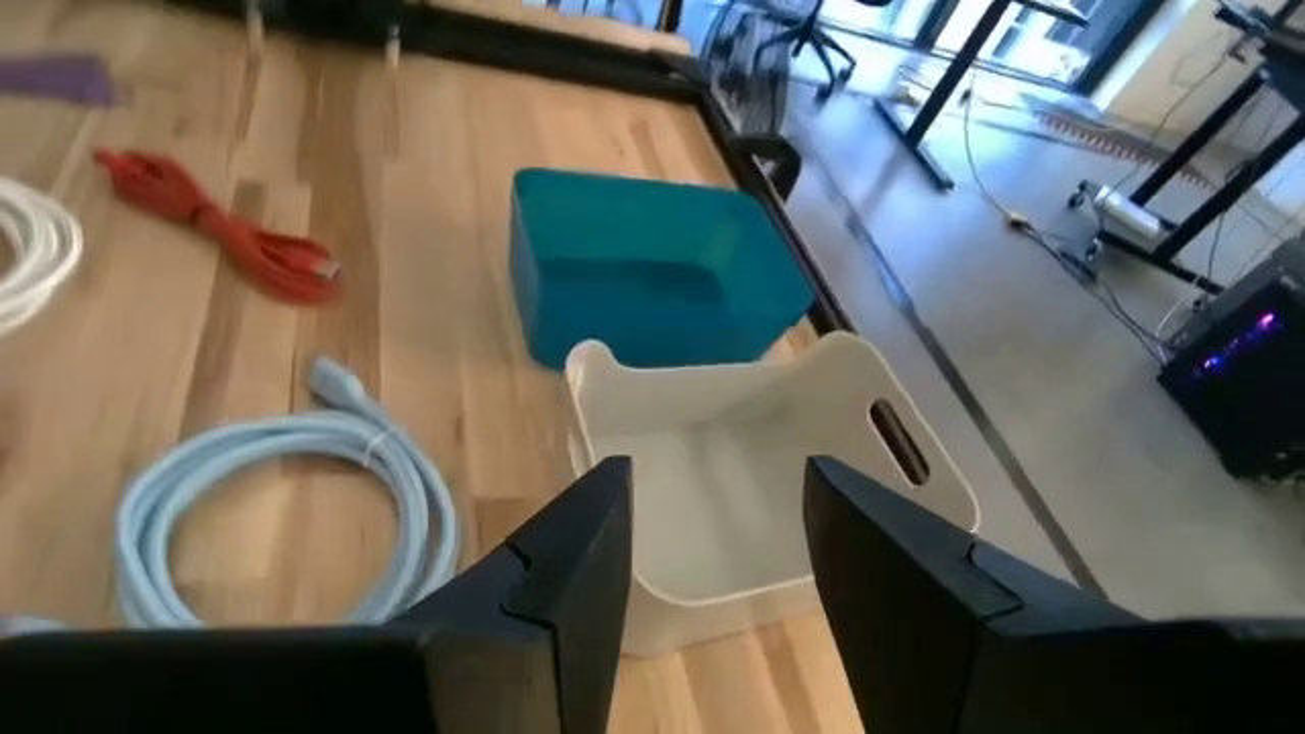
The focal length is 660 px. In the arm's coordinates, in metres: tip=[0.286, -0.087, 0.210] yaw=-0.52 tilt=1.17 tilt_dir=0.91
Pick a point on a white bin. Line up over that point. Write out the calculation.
White bin: pixel (735, 480)
Spot straight below the gripper: below the image
Error right in the image ≈ 0.099 m
Error up in the image ≈ 0.166 m
Image right, in the arm's axes = (cos(yaw), sin(yaw)) = (cos(-0.52), sin(-0.52)) = (0.868, -0.497)
Image up, in the arm's axes = (-sin(yaw), cos(yaw)) = (0.497, 0.868)
Move = error right × image right + error up × image up = 0.099 × (0.868, -0.497) + 0.166 × (0.497, 0.868) = (0.168, 0.095) m
New position = tip + move = (0.286, -0.087) + (0.168, 0.095) = (0.454, 0.008) m
Distance to move = √(0.168² + 0.095²) = 0.193 m
Already lined up (within 0.02 m)? 0.193 ≥ 0.02, so no
